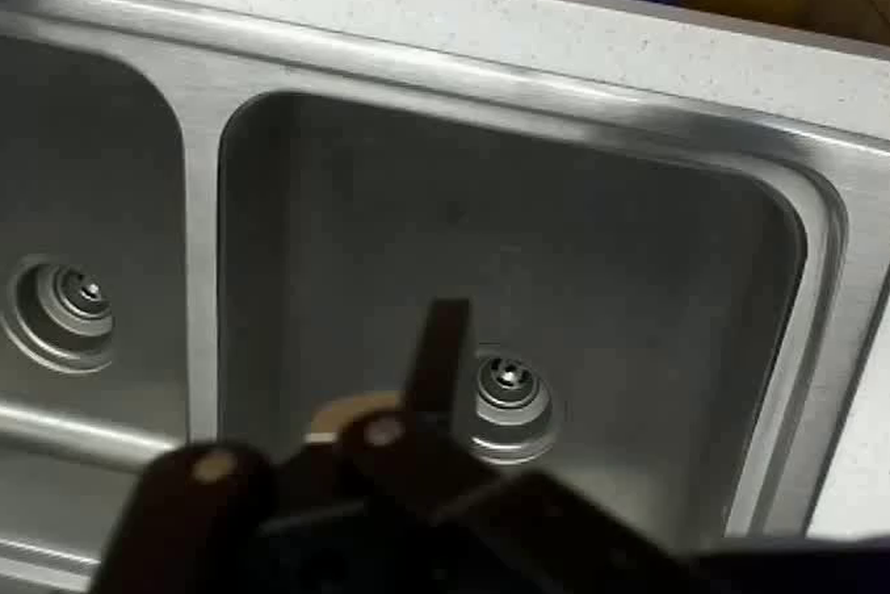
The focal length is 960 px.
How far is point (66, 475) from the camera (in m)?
0.821
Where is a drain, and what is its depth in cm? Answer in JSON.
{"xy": [54, 316], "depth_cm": 83.3}
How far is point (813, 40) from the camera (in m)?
0.511
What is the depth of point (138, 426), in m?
0.849
